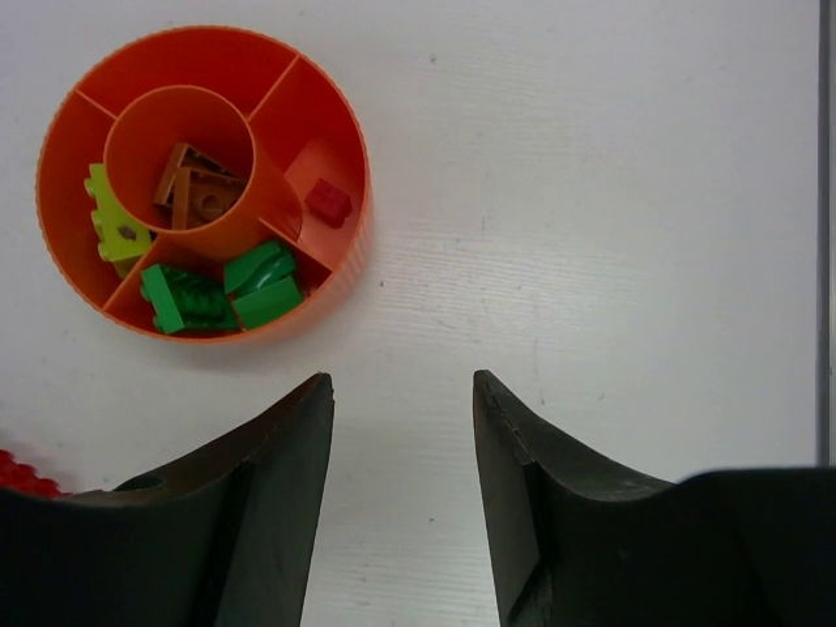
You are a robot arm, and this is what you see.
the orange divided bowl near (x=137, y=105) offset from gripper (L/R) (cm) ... 11.0 to the left
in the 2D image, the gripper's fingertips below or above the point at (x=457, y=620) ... above
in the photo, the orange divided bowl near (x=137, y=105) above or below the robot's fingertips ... above
